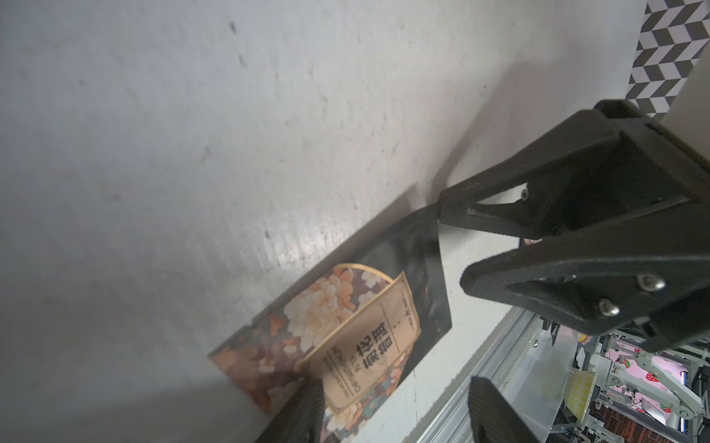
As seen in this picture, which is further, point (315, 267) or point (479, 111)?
point (479, 111)

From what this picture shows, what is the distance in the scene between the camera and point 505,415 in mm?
66

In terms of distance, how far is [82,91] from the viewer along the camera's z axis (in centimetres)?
5.2

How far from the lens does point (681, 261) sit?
0.224 feet

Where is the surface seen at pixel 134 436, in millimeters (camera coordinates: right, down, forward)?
(-52, 48, 67)

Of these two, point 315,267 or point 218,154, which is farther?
point 315,267

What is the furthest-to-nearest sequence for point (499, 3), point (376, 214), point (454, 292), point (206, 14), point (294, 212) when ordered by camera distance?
point (454, 292) > point (499, 3) > point (376, 214) > point (294, 212) > point (206, 14)

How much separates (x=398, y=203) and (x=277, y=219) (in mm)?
51

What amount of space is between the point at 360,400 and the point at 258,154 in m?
0.10

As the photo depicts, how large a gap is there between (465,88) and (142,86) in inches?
4.60

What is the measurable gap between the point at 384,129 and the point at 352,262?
0.05 m

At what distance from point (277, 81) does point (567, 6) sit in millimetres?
228

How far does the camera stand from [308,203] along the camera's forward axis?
0.274ft

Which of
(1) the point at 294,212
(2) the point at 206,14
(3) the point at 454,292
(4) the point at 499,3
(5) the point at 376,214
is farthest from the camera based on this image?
(3) the point at 454,292

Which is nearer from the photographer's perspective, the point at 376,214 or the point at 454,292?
the point at 376,214

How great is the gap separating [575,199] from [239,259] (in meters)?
0.15

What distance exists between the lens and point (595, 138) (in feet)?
0.34

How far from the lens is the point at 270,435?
0.07 meters

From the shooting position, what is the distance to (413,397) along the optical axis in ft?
0.49

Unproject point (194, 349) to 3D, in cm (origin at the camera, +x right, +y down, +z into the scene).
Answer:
(-4.0, 3.1, 7.2)

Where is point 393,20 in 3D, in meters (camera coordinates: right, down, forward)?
(0.013, -0.061, 0.088)

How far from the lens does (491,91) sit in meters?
0.14

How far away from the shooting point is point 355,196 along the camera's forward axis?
3.72 inches
